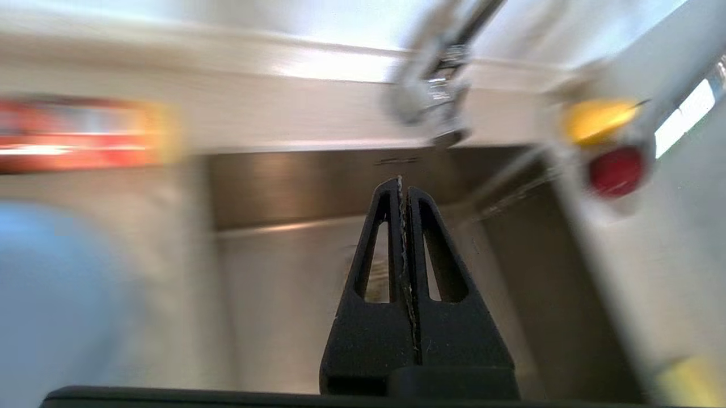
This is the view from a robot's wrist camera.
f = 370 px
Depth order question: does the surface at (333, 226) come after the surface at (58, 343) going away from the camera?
Yep
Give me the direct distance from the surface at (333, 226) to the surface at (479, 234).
0.307 m
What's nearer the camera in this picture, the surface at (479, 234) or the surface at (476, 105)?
The surface at (476, 105)
